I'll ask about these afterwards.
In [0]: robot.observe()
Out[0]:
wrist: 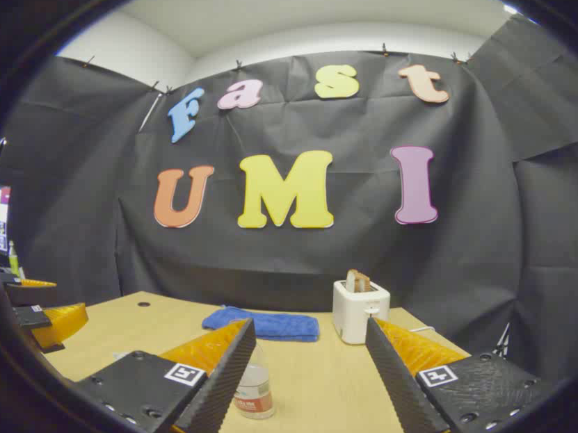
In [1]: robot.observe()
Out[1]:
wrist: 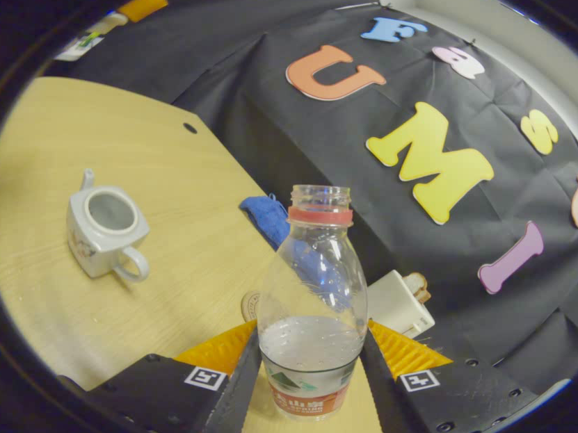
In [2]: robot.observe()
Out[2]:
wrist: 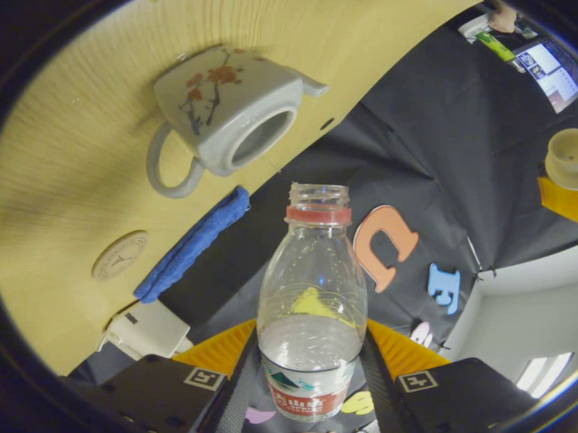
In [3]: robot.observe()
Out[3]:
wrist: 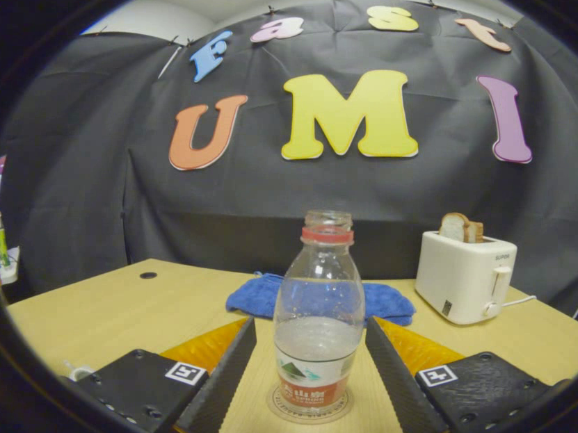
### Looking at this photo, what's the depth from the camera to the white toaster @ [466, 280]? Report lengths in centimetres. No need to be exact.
26 centimetres

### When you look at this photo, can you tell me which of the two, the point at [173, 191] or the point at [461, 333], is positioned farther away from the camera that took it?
the point at [173, 191]

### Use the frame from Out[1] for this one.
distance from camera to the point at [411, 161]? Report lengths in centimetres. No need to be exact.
59 centimetres

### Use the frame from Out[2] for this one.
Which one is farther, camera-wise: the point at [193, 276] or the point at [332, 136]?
the point at [332, 136]

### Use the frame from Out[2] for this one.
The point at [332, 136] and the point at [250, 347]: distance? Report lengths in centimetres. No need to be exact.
89 centimetres

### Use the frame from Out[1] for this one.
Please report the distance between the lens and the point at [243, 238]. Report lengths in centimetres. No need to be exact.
43 centimetres

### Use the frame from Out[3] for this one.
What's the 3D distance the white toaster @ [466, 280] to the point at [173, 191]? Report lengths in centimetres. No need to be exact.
92 centimetres

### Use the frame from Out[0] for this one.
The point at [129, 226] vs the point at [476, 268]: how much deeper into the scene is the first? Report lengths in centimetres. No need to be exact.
48 centimetres

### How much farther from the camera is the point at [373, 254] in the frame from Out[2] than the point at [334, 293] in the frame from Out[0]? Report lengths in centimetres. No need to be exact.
16 centimetres

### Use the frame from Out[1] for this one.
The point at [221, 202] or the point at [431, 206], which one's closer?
the point at [221, 202]

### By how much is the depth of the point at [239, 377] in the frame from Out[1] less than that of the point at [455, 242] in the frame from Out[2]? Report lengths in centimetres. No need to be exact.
94 centimetres

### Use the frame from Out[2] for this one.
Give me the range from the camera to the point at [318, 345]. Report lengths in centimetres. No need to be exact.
10 centimetres

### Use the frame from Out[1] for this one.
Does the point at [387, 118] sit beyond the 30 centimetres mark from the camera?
yep

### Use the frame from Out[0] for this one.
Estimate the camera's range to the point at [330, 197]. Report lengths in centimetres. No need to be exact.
77 centimetres

